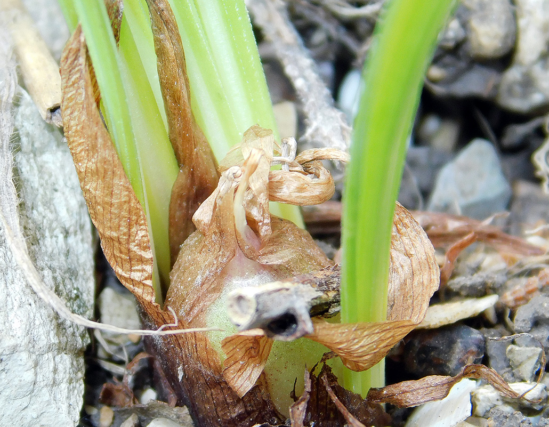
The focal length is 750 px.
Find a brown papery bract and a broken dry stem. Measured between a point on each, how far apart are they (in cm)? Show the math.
Brown papery bract: pixel (105, 178), depth ≈ 7.6 cm
Broken dry stem: pixel (286, 304), depth ≈ 6.6 cm
Difference across the image ≈ 2.2 cm
Depth difference = 7.6 - 6.6 = 1.0 cm
Distance = sqrt(difference across the image^2 + depth difference^2) = sqrt(2.2^2 + 1.0^2) = 2.4 cm
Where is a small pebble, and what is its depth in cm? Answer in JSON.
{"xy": [524, 361], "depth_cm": 8.8}
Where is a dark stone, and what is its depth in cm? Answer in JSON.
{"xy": [443, 350], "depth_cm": 9.0}
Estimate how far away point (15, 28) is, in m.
0.103
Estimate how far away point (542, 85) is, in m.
0.125
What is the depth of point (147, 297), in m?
0.079
